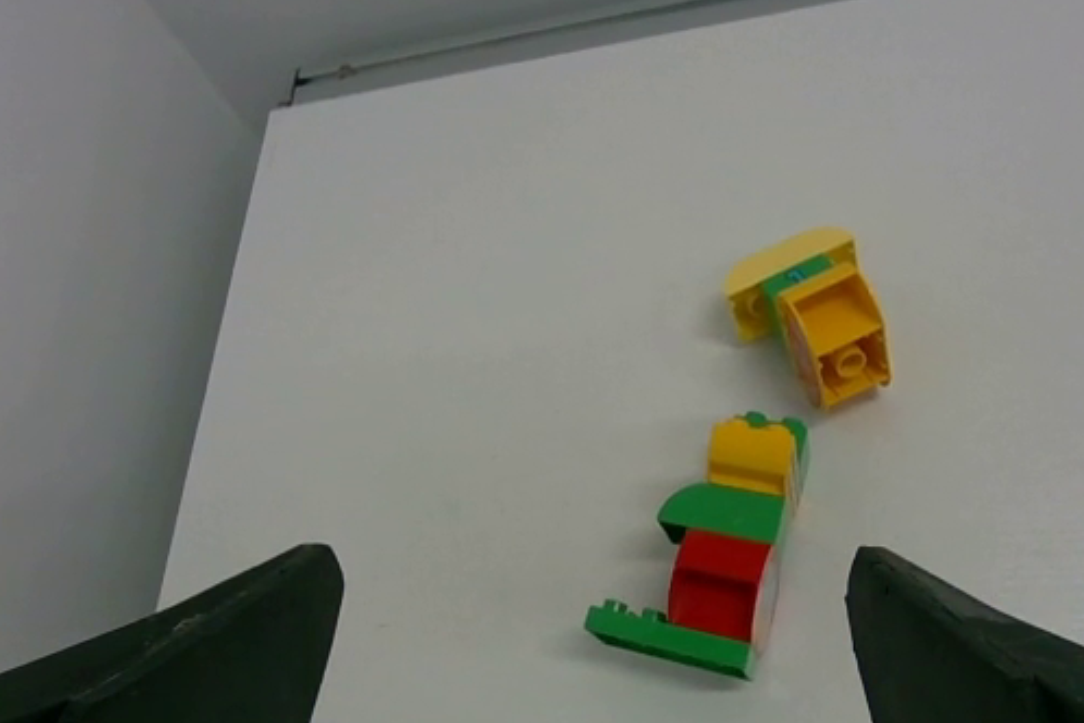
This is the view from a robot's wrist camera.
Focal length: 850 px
If this photo were flipped upside down, would the yellow block at pixel <836, 327> appear above the yellow-orange lego at pixel <749, 456>?
=> no
Sweeping upward from the bottom border of the picture, would the yellow-orange lego at pixel <749, 456> be reached before the yellow block at pixel <836, 327>?
=> yes
